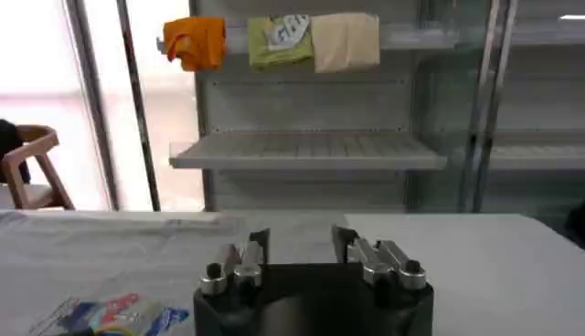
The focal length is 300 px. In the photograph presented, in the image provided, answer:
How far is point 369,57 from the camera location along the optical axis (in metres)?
0.87

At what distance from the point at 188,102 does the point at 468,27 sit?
122.5 centimetres

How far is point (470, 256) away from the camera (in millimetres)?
354

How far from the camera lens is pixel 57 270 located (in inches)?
13.45

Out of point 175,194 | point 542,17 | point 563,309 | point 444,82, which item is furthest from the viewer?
point 175,194

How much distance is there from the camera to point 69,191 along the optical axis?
5.965 feet

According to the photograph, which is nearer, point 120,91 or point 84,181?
point 120,91

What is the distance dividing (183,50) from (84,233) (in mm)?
646

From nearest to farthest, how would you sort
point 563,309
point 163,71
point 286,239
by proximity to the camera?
point 563,309, point 286,239, point 163,71

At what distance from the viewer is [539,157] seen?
943mm

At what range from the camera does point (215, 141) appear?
1182mm

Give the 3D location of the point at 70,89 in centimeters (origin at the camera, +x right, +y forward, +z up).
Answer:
(-121.5, 161.5, 45.7)

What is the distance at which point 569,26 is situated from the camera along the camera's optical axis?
84.5cm

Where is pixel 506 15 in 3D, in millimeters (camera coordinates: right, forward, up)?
(505, 717, 378)

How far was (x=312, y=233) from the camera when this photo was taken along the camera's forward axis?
41.1cm

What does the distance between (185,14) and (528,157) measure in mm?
1486

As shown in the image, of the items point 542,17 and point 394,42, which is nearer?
point 394,42

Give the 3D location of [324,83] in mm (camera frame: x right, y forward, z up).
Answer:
(120, 1255, 374)

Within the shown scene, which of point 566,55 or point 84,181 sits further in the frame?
point 84,181

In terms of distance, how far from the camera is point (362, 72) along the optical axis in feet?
4.03

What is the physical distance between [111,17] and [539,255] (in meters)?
1.85

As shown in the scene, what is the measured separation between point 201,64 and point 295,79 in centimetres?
45.8

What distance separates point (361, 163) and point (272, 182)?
522mm
